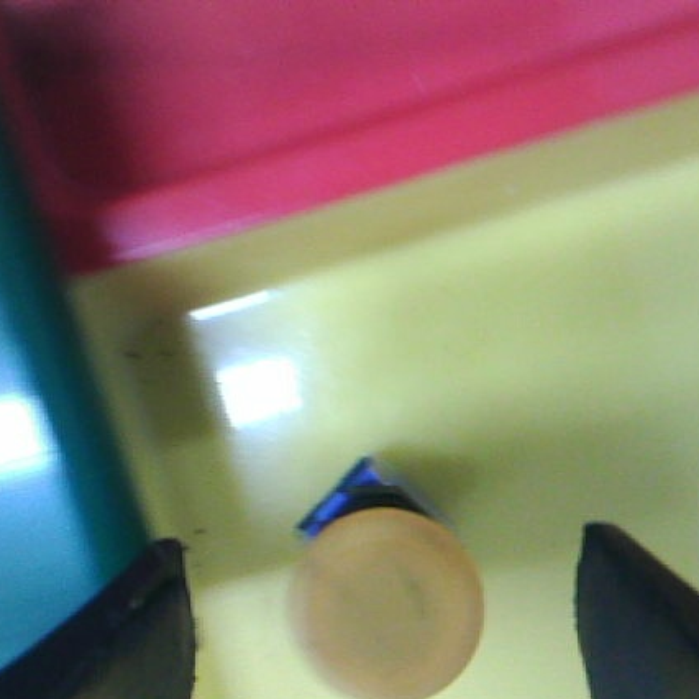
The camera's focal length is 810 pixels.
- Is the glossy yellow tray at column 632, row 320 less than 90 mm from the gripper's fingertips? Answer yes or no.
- No.
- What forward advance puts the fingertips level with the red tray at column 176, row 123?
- 13.2 cm.
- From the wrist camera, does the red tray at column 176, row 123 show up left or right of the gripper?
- Left.
